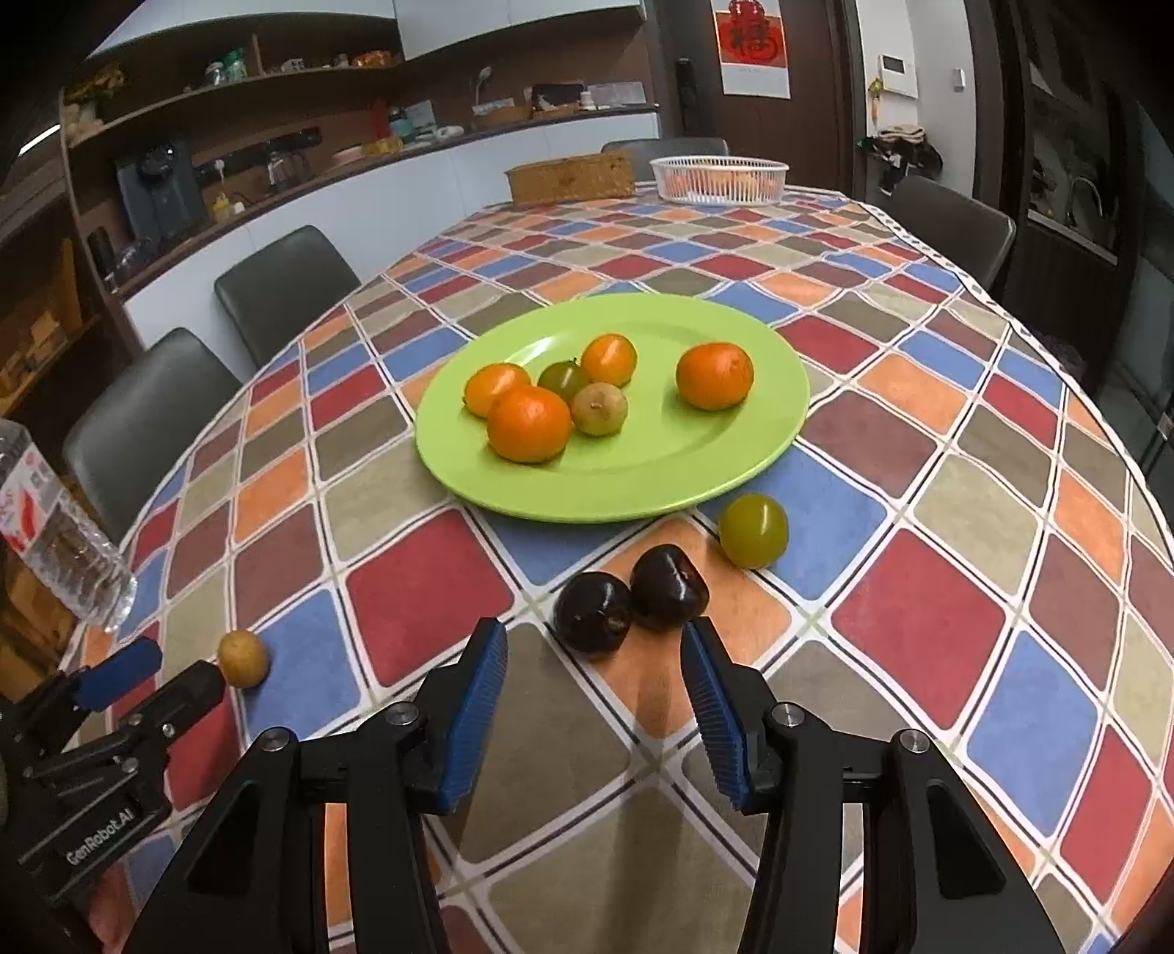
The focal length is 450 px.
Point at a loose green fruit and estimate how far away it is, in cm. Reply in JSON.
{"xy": [753, 530], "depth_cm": 15.7}
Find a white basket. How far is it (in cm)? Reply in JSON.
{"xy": [719, 179], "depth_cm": 60.9}
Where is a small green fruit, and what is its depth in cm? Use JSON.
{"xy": [562, 379], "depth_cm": 23.2}
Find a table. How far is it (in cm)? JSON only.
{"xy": [954, 409], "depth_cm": 21.6}
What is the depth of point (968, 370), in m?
0.244
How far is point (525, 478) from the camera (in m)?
0.200
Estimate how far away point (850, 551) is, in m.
0.166
